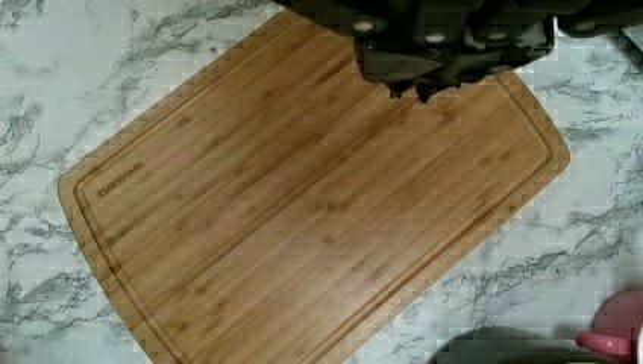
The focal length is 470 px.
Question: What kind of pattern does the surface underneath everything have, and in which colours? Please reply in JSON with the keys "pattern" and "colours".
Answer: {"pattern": "marble-like veining", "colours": ["white", "grey"]}

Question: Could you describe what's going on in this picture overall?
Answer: A camera looks down on an empty wooden board lying at an angle on a pale, veined surface. Part of a black gripper reaches in from the top, holding nothing that can be seen. At the lower right, a pink object and a dark rounded object are partly in view.

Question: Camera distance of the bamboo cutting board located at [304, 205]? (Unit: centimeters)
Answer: 42.9 cm

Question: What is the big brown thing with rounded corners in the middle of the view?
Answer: It is a wooden cutting board, with a groove running around its edge.

